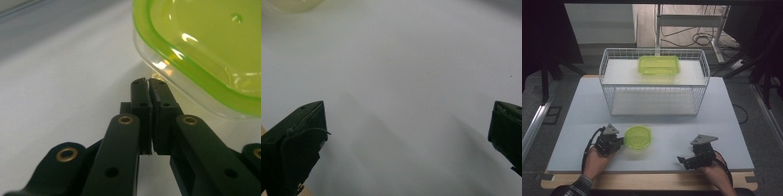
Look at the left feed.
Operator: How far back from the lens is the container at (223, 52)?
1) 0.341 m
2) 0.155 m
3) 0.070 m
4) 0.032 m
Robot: 2) 0.155 m
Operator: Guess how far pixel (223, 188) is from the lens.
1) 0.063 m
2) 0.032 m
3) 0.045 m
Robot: 3) 0.045 m
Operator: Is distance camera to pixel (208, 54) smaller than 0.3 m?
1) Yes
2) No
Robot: 1) Yes
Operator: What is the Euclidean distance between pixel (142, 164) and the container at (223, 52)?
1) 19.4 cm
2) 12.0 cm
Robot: 2) 12.0 cm
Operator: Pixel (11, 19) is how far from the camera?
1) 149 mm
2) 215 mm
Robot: 1) 149 mm
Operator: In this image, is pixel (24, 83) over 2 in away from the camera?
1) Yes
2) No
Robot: 1) Yes
